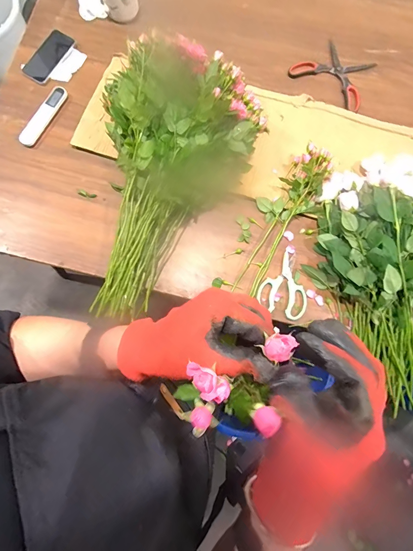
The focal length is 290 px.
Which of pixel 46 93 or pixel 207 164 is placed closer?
pixel 207 164

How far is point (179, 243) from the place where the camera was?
2.292ft

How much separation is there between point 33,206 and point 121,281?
317 mm

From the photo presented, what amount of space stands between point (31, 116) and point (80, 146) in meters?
0.153

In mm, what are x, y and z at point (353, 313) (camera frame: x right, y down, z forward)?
(332, 86, 664)

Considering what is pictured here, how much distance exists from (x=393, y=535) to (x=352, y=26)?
2.005 metres

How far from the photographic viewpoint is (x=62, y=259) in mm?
689

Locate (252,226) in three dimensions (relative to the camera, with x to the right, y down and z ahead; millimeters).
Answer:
(112, -119, 704)

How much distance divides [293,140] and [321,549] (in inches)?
73.96

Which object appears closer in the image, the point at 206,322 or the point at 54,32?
the point at 206,322

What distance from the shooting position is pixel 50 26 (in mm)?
805

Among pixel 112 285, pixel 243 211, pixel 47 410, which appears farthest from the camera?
pixel 243 211

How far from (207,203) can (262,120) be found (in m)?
0.263

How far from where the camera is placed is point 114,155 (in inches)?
29.07

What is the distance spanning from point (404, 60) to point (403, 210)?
55.0 cm

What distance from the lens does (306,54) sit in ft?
2.731

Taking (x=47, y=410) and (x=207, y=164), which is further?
(x=207, y=164)

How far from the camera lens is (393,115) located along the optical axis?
0.818 meters

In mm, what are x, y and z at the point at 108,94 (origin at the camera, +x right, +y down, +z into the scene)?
(-243, -451, 719)

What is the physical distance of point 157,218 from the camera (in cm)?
62.9

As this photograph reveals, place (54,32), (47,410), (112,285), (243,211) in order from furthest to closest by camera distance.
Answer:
(54,32)
(243,211)
(112,285)
(47,410)

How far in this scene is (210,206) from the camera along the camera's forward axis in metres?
0.694

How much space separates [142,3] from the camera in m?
0.847
